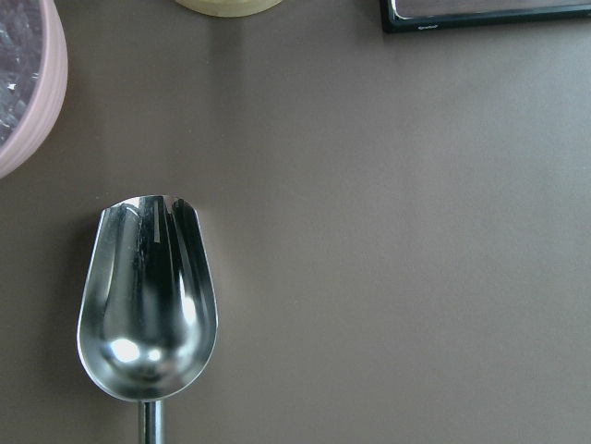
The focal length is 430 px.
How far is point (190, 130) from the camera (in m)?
0.338
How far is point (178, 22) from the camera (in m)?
0.336
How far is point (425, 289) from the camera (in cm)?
35.4
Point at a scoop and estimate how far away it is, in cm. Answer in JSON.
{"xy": [149, 314], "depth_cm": 31.7}
